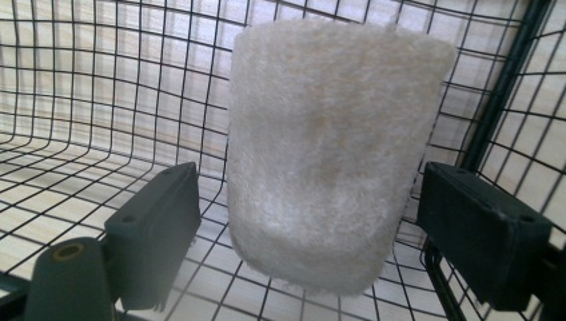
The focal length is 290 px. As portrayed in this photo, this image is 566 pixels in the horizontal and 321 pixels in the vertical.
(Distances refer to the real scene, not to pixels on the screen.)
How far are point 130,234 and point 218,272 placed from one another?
118 mm

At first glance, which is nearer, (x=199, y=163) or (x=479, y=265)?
(x=479, y=265)

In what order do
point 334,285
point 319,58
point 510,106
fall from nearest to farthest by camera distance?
point 319,58 < point 334,285 < point 510,106

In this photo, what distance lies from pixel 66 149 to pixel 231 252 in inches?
4.49

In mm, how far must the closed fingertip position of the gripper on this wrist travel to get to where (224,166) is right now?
54

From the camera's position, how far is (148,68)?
14.5 centimetres

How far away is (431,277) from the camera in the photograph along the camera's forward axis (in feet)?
0.425

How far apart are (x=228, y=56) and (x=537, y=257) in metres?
0.128

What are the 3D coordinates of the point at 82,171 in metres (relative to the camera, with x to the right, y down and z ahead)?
(-0.119, 0.006, 0.171)

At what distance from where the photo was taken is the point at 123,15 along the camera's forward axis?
0.459ft

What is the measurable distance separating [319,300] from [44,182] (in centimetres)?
18.1

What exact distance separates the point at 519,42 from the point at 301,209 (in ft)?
0.352

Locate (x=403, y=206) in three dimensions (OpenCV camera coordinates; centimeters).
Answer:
(3.7, 1.4, 8.8)

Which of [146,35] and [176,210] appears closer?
[176,210]

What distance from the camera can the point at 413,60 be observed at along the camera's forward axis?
2.66 inches

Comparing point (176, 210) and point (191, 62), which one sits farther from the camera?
point (191, 62)

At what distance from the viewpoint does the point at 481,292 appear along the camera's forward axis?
6.9 centimetres

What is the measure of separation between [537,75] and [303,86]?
0.105m

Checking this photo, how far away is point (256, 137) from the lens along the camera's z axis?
0.080 metres

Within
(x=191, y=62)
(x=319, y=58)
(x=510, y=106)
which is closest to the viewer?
(x=319, y=58)

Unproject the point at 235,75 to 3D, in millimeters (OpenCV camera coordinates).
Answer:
(-12, -23, 77)

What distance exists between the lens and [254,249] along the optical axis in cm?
9.0

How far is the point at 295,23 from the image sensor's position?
0.065m

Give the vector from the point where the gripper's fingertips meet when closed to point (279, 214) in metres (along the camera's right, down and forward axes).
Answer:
(-0.010, 0.007, -0.030)

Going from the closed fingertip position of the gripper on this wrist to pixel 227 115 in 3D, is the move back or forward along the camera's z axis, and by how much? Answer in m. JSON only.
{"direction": "forward", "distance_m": 0.030}

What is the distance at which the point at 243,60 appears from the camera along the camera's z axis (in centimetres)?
7.7

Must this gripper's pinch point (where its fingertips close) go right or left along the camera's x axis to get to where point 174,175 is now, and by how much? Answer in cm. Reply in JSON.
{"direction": "left", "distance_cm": 4.1}
